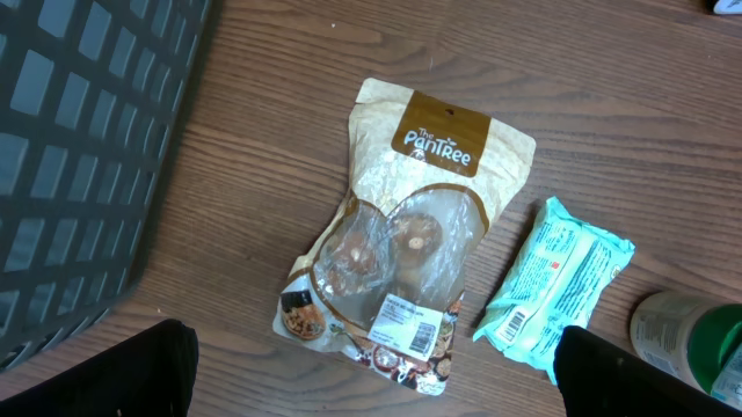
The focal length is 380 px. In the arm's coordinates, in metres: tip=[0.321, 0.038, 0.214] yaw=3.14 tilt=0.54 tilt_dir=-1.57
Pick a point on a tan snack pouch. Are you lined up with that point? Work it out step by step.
Tan snack pouch: at (369, 301)
Where the gripper would land: (371, 274)
Gap right in the picture ≈ -0.002 m
Gap up in the picture ≈ -0.020 m
Picture right, in the arm's axes = (cos(yaw), sin(yaw)) = (cos(3.14), sin(3.14)) = (-1.000, 0.002)
Picture up, in the arm's axes = (-sin(yaw), cos(yaw)) = (-0.002, -1.000)
Move = gap right · picture right + gap up · picture up = -0.002 · (-1.000, 0.002) + (-0.020) · (-0.002, -1.000) = (0.002, 0.020) m
Target = tip + move = (0.321, 0.038) + (0.002, 0.020) = (0.323, 0.058) m
Length of the move = √(0.002² + 0.020²) = 0.02010 m
Lined up (within 0.02 m)? 0.02010 ≥ 0.02, so no
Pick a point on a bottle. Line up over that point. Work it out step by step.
Bottle: at (686, 326)
Where the gripper would land: (371, 274)
Gap right in the picture ≈ 0.217 m
Gap up in the picture ≈ -0.031 m
Picture right, in the arm's axes = (cos(yaw), sin(yaw)) = (cos(3.14), sin(3.14)) = (-1.000, 0.002)
Picture up, in the arm's axes = (-sin(yaw), cos(yaw)) = (-0.002, -1.000)
Move = gap right · picture right + gap up · picture up = 0.217 · (-1.000, 0.002) + (-0.031) · (-0.002, -1.000) = (-0.217, 0.031) m
Target = tip + move = (0.321, 0.038) + (-0.217, 0.031) = (0.104, 0.069) m
Length of the move = √((-0.217)² + 0.031²) = 0.219 m
Lined up before the move (within 0.02 m)? 0.219 ≥ 0.02, so no
